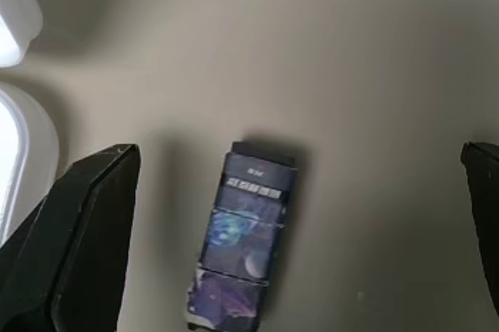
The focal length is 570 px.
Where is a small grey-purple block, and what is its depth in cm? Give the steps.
Pixel: (241, 235)
Opposite edges: (206, 232), (277, 252)
Span in pixels = sqrt((277 - 206)^2 + (252 - 232)^2) = 74 px
Real span: about 1.6 cm
Distance = focal length * real span / span in pixels = 570 * 1.6 / 74 = 12.3 cm
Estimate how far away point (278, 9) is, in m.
0.132
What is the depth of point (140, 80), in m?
0.133
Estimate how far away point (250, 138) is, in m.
0.133
